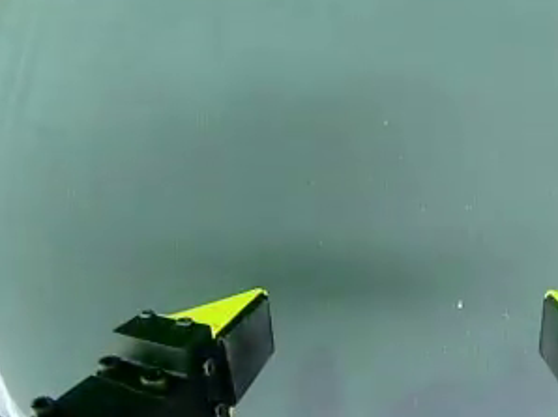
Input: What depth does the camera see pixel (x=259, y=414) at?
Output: The distance from the camera to pixel (x=259, y=414) is 7.4 in.
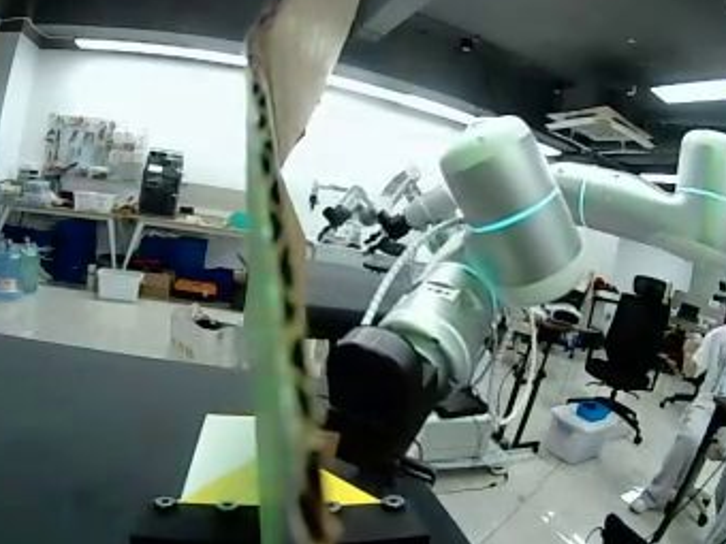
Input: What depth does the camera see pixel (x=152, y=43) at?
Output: The distance from the camera to pixel (x=152, y=43) is 154.3 in.
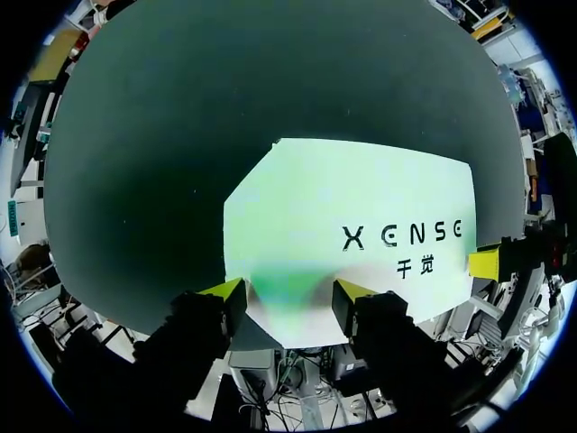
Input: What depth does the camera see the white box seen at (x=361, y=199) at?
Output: The distance from the camera to the white box seen at (x=361, y=199) is 4.4 in.
